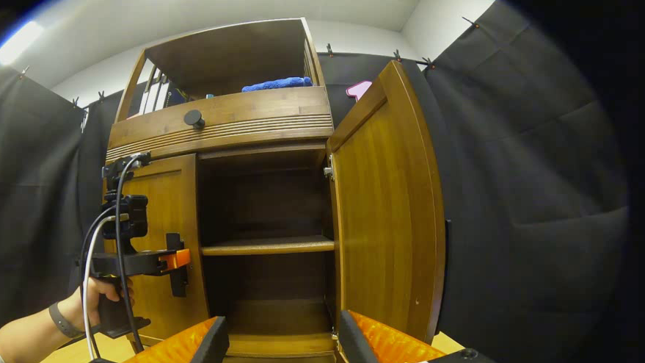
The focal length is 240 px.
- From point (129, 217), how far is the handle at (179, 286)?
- approx. 22.1 centimeters
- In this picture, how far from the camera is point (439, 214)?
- approx. 17.6 centimeters
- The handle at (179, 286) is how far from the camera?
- approx. 35.9 centimeters
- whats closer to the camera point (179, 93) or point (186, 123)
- point (186, 123)
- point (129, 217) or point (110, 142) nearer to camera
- point (129, 217)
